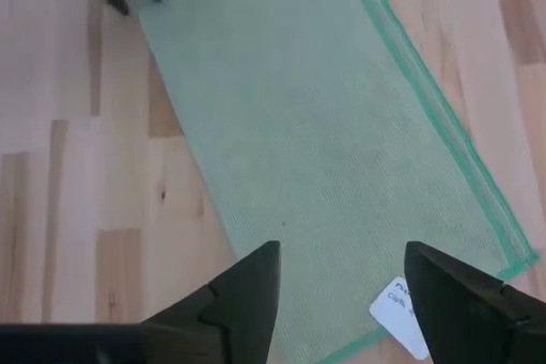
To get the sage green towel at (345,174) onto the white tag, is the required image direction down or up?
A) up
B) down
B
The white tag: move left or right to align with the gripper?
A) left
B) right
A
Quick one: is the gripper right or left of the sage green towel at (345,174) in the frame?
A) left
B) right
A
